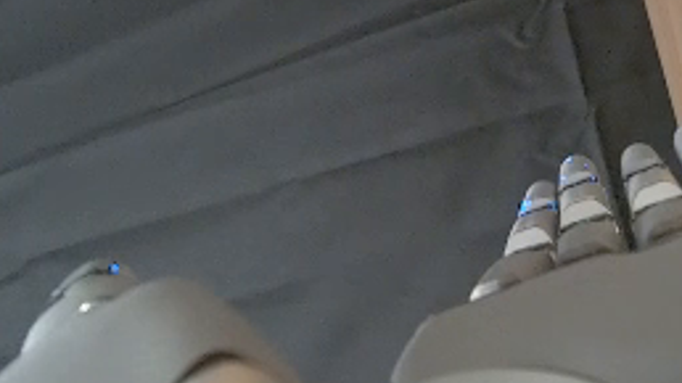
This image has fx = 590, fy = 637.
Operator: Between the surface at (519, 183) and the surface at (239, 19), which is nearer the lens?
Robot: the surface at (519, 183)
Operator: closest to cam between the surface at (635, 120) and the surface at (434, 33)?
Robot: the surface at (635, 120)
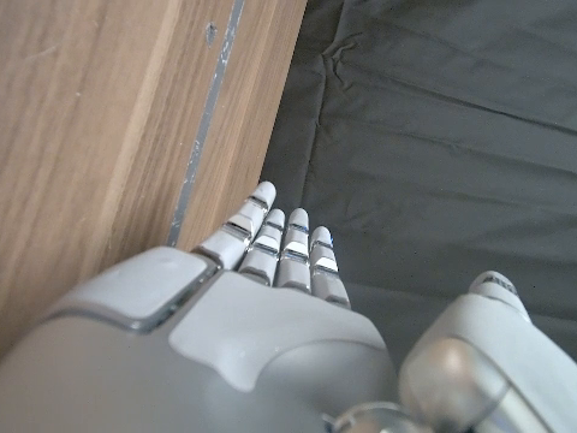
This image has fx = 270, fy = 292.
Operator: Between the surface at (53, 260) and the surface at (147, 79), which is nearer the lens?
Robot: the surface at (53, 260)
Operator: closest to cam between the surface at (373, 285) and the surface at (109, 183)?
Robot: the surface at (109, 183)
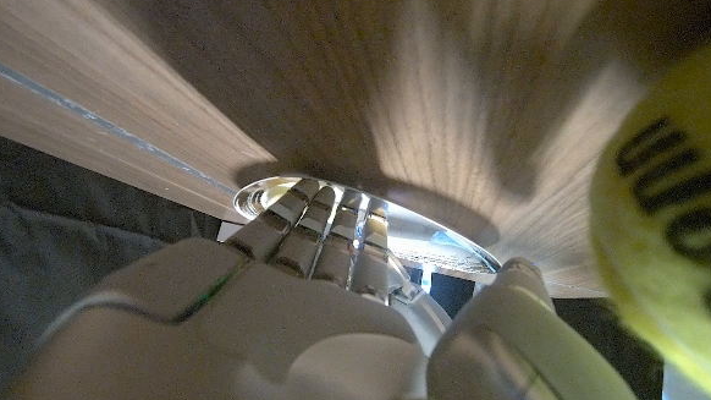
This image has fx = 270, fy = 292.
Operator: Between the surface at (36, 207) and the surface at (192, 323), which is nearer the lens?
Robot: the surface at (192, 323)
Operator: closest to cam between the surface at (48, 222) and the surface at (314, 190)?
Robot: the surface at (314, 190)
